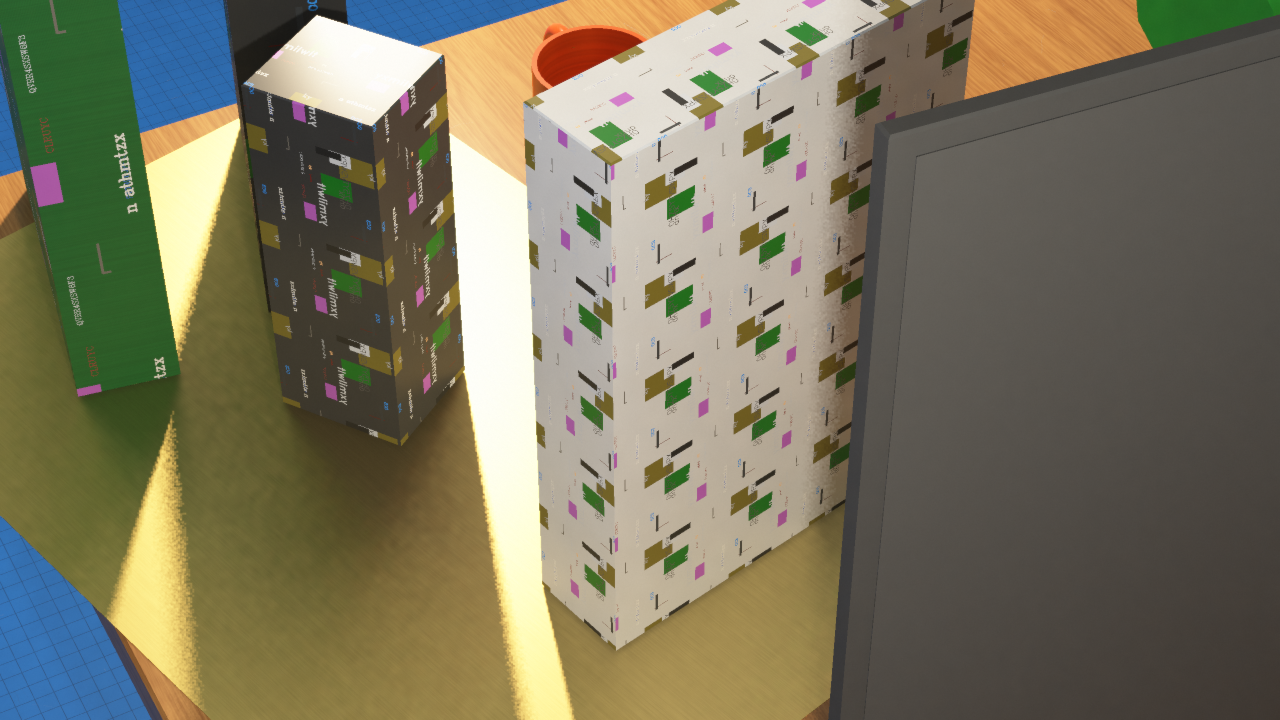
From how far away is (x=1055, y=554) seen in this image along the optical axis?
82.7cm

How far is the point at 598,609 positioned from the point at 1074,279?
482 millimetres

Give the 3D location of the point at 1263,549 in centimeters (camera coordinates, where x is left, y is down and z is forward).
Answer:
(-21.8, 6.6, 87.6)

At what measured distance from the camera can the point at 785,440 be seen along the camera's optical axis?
1185 mm

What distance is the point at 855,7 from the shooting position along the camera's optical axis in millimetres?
1067

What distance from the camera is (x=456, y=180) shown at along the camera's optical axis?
144.9 cm

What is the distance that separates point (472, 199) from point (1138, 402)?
69.9 cm

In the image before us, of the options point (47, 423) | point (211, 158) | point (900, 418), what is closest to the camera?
point (900, 418)

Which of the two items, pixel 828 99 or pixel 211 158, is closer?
pixel 828 99

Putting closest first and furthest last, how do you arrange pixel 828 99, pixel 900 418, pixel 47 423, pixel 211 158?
pixel 900 418 < pixel 828 99 < pixel 47 423 < pixel 211 158

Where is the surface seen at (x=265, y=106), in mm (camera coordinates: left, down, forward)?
(176, -119, 1173)

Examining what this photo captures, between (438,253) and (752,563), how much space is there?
0.723 feet

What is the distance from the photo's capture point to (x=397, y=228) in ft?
3.95

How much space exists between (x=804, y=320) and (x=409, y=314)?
216mm

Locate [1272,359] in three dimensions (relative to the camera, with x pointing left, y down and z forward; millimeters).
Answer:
(-204, 0, 807)

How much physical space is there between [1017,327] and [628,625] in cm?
47.0

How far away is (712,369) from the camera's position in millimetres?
1112

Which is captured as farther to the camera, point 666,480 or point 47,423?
point 47,423

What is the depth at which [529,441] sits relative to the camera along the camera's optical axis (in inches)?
50.75

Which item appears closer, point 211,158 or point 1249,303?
point 1249,303

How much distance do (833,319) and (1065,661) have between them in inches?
12.51

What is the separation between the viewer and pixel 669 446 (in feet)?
3.68

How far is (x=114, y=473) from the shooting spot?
4.173ft
